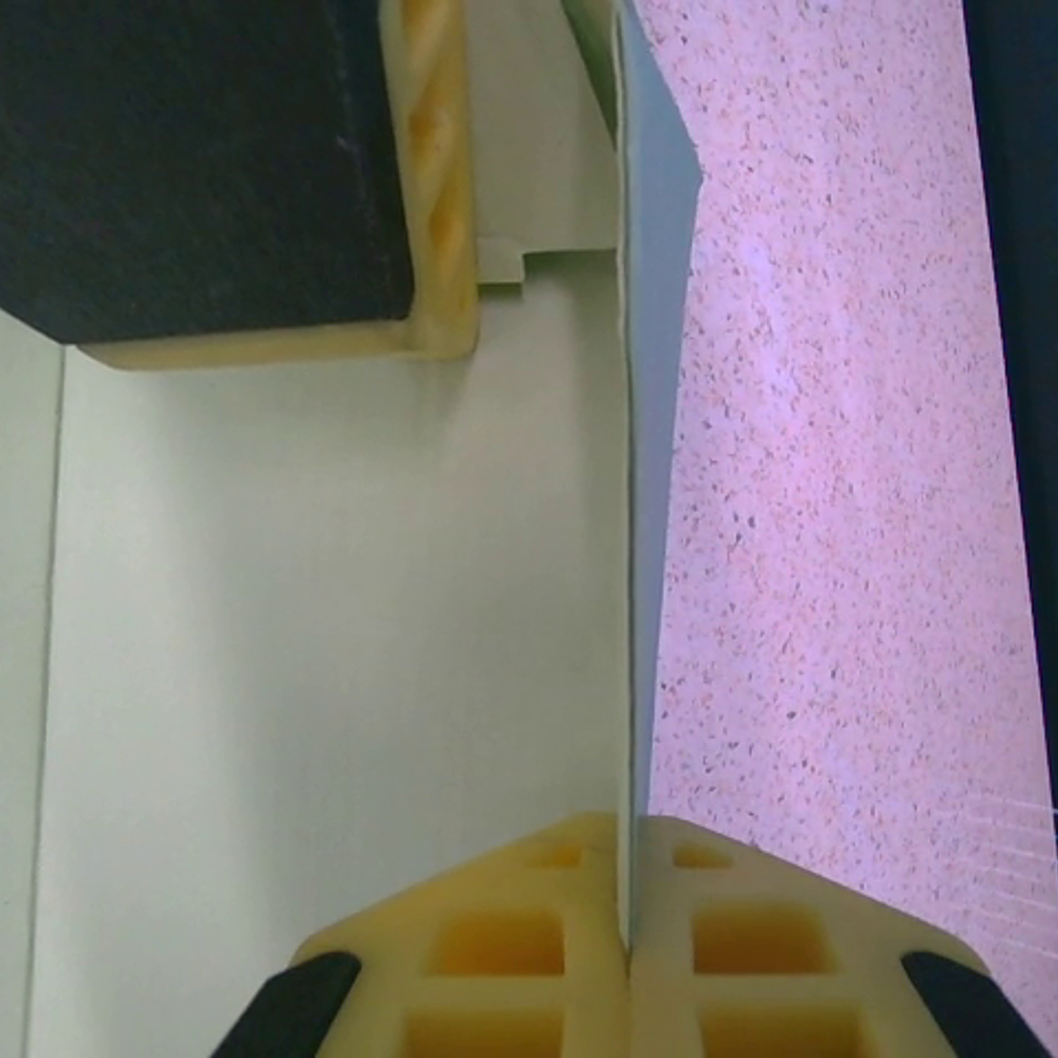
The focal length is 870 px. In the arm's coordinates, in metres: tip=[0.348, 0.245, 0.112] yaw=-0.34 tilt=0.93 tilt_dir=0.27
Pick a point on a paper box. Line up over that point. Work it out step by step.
Paper box: pixel (325, 664)
Going straight down, the gripper lands at: (259, 745)
Error right in the picture ≈ 0.011 m
Error up in the picture ≈ 0.013 m
Picture right, in the arm's axes = (cos(yaw), sin(yaw)) = (cos(-0.34), sin(-0.34)) = (0.943, -0.333)
Picture up, in the arm's axes = (-sin(yaw), cos(yaw)) = (0.333, 0.943)
Move = error right × picture right + error up × picture up = 0.011 × (0.943, -0.333) + 0.013 × (0.333, 0.943) = (0.015, 0.009) m
Target = tip + move = (0.348, 0.245) + (0.015, 0.009) = (0.363, 0.254) m
Distance to move = √(0.015² + 0.009²) = 0.017 m
Lined up to begin with (within 0.02 m)? 0.017 < 0.02, so yes
